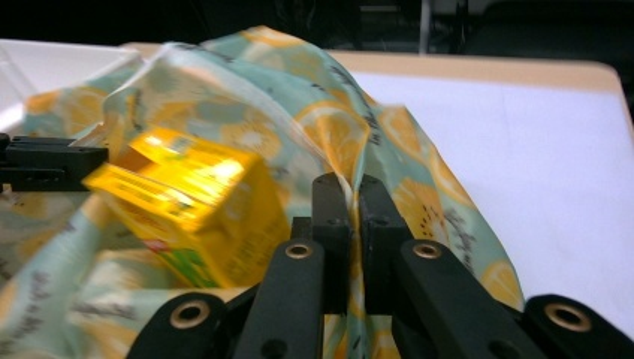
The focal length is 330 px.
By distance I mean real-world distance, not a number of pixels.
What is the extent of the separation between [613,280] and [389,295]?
176 millimetres

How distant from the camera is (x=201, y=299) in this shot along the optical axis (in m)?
0.060

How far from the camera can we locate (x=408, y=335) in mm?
69

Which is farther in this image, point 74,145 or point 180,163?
point 74,145

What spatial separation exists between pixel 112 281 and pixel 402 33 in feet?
6.494

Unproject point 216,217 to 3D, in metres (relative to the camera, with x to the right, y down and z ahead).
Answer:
(-0.033, 0.012, 0.105)

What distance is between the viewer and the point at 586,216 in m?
0.204

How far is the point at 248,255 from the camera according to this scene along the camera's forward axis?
114 mm

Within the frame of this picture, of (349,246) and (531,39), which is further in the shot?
(531,39)

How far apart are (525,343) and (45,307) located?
177 mm

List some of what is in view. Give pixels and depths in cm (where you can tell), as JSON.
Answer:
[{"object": "carton", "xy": [193, 202], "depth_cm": 10.3}, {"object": "bag", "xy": [359, 112]}]

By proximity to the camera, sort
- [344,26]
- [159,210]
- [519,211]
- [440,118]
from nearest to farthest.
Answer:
[159,210]
[519,211]
[440,118]
[344,26]

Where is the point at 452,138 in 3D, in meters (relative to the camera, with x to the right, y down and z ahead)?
(0.114, -0.034, 0.272)

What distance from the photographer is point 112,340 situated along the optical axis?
0.117m

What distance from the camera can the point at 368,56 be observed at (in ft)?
1.391

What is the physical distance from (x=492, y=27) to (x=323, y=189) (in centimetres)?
99.4

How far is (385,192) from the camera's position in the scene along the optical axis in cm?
9.2

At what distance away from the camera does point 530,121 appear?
27.2cm
